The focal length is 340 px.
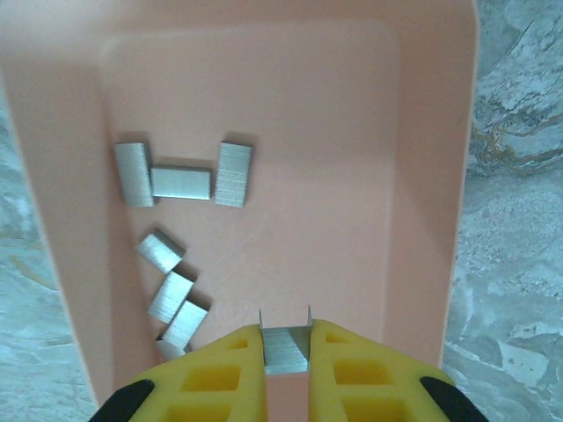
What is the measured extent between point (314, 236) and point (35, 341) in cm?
15.4

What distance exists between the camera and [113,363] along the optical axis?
13.9 cm

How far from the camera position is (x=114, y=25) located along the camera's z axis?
0.419 feet

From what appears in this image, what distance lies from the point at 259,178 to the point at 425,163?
6.6 cm

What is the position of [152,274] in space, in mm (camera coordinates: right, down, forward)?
(-62, 30, 162)

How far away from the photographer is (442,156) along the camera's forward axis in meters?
0.121

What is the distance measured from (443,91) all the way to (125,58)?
11.7 centimetres

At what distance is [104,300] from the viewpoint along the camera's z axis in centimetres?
13.5

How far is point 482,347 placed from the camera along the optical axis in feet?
0.581

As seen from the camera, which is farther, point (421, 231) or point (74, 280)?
point (421, 231)

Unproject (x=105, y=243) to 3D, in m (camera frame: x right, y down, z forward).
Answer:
(-0.071, 0.013, 0.136)

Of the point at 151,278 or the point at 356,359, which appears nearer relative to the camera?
the point at 356,359

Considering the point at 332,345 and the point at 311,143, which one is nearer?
the point at 332,345

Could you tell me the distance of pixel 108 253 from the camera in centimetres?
13.9

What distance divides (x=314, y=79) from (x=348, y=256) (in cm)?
7.8

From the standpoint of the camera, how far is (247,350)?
0.076 m

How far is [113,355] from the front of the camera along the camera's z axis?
13.9cm
